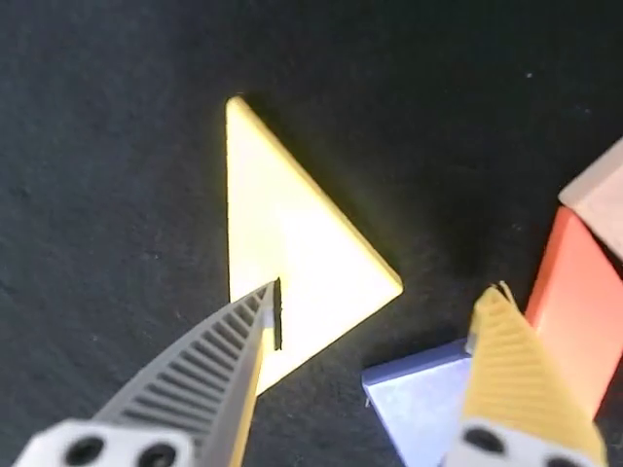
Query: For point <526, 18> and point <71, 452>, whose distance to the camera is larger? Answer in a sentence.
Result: When point <526, 18> and point <71, 452> are compared by camera distance, the farther is point <526, 18>.
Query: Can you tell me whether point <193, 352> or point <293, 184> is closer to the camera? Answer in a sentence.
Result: Of point <193, 352> and point <293, 184>, the shallower in depth is point <193, 352>.
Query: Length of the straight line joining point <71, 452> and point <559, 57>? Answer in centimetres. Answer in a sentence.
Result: Going straight from point <71, 452> to point <559, 57> covers 13.4 centimetres.
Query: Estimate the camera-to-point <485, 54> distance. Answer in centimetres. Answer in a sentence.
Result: Point <485, 54> is at a depth of 11.1 centimetres.
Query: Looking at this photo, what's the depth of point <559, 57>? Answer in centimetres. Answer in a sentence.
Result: Along the camera's viewing axis, point <559, 57> is 11.0 centimetres out.
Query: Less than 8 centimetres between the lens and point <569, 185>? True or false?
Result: False
